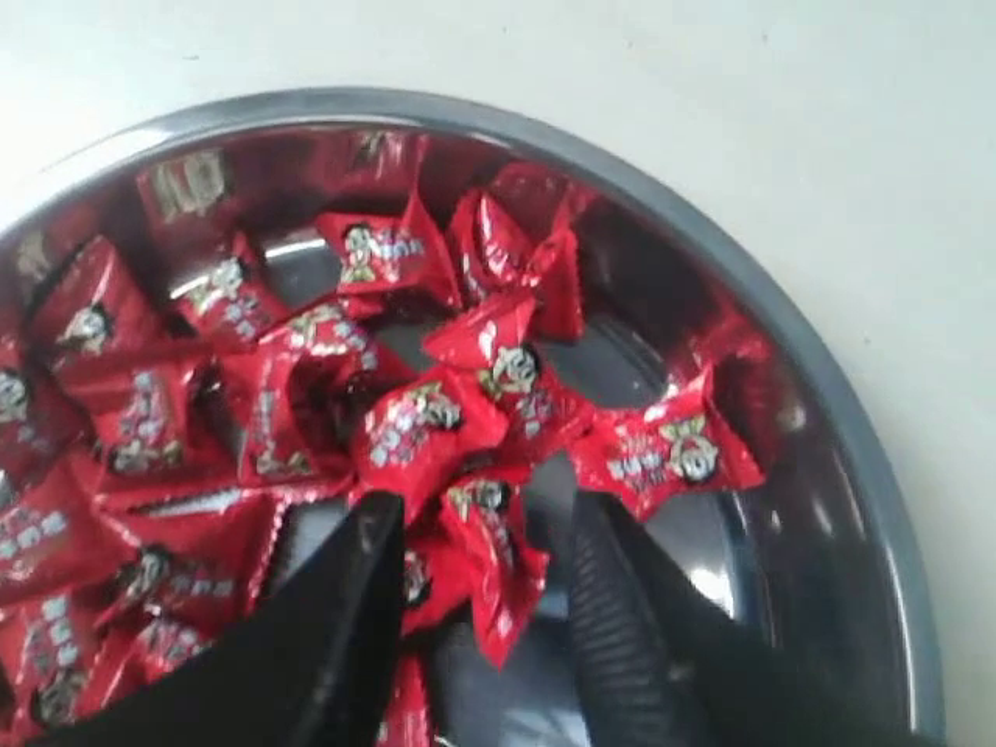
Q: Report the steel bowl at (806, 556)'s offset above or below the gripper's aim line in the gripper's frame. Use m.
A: Down: 0.034 meters
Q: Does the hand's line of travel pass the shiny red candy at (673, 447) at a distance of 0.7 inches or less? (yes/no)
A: No
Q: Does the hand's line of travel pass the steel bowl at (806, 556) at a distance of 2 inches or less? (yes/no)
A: No
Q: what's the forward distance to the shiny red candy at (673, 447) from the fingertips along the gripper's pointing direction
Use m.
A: 0.054 meters
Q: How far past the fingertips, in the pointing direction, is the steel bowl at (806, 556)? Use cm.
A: 4.4 centimeters
